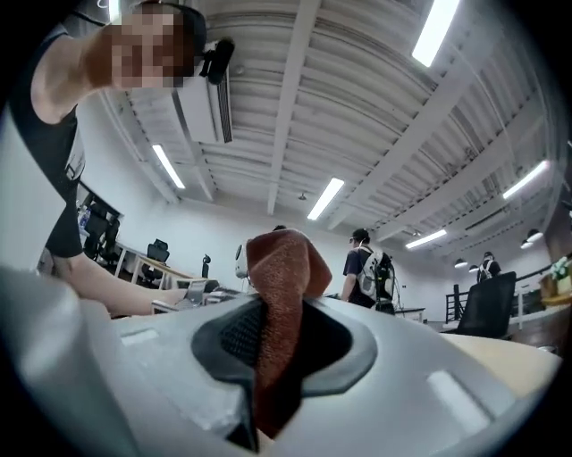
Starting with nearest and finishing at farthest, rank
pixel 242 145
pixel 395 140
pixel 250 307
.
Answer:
pixel 250 307 → pixel 395 140 → pixel 242 145

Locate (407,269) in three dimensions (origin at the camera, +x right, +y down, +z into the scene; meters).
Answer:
(4.278, 1.449, 3.713)

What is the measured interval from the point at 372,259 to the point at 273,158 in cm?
210.3

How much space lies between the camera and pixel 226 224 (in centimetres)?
352.3

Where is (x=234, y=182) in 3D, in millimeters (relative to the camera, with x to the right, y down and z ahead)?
(-1371, -1195, 3264)

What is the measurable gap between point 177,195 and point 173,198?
20.2 centimetres

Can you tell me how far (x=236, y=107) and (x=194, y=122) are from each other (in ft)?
2.25

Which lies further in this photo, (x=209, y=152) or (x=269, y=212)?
(x=269, y=212)

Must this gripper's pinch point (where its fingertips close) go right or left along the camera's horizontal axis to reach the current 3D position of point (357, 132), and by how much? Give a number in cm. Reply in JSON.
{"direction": "right", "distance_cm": 106.2}

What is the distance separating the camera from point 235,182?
3275 mm

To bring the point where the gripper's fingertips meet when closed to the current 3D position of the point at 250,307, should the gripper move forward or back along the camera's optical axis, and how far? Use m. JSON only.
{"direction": "back", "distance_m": 0.025}

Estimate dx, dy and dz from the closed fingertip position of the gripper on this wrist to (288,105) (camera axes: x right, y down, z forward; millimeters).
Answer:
(18, -1600, 1237)

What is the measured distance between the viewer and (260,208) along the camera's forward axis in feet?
12.62

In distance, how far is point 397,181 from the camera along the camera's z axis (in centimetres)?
217.7

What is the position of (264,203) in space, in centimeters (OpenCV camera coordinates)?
(-66.4, -72.6, 391.7)

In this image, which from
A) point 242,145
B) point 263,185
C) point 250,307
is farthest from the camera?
point 263,185

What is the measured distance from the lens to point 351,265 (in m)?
1.06

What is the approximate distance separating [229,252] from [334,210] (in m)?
3.01

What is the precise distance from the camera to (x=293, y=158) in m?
2.34

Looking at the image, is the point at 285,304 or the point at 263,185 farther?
the point at 263,185

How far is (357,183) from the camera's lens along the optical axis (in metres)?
2.54

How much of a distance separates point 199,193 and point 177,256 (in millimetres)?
1972

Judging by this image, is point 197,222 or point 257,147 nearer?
point 257,147

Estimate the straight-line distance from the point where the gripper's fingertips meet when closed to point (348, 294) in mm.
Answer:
1126

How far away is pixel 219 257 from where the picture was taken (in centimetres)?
316.5

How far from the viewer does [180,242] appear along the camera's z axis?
311.1cm

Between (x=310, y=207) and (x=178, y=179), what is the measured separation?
3356mm
